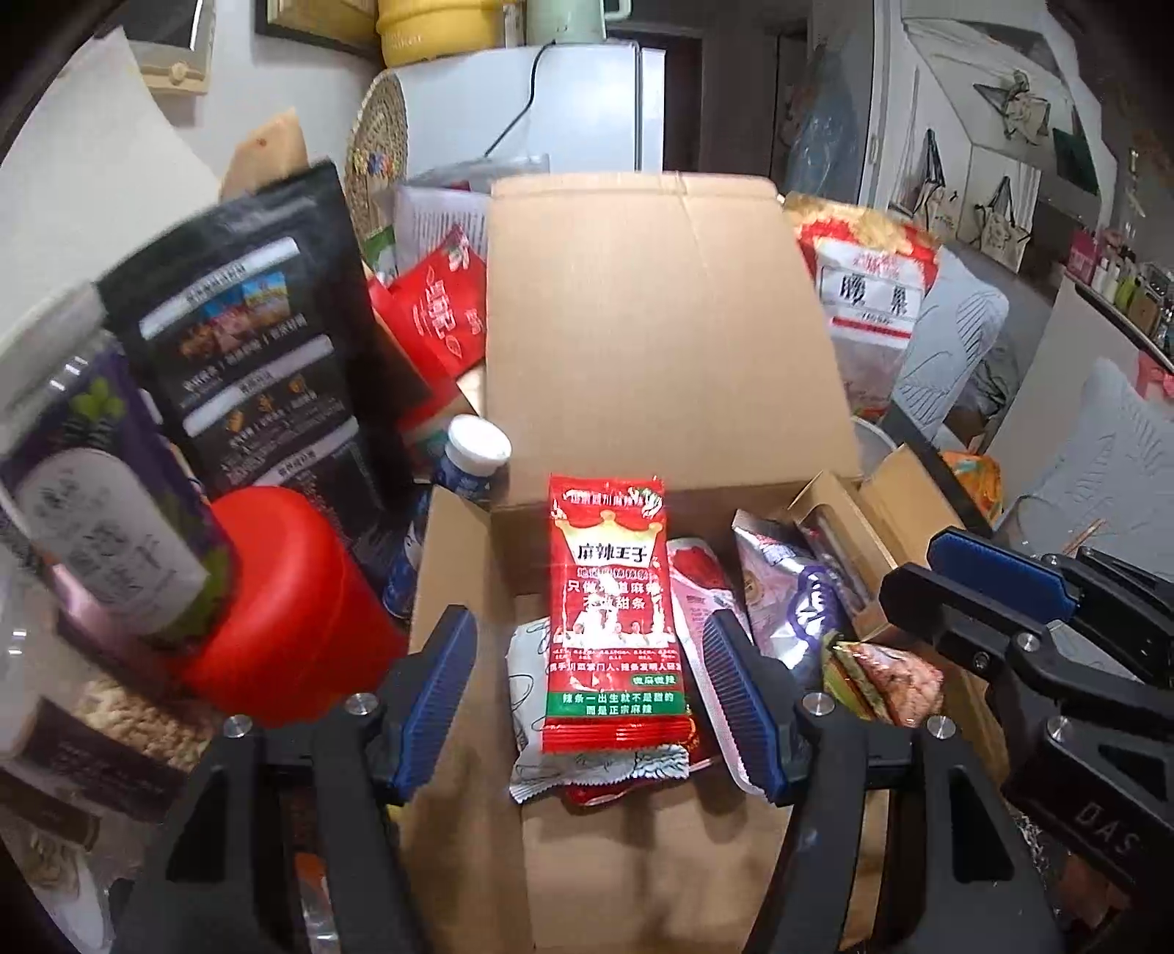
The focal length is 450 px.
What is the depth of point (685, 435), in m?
0.25
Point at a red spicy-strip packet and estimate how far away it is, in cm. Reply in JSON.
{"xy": [613, 687], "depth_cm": 16.5}
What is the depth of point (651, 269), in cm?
26.5
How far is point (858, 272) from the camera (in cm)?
29.9
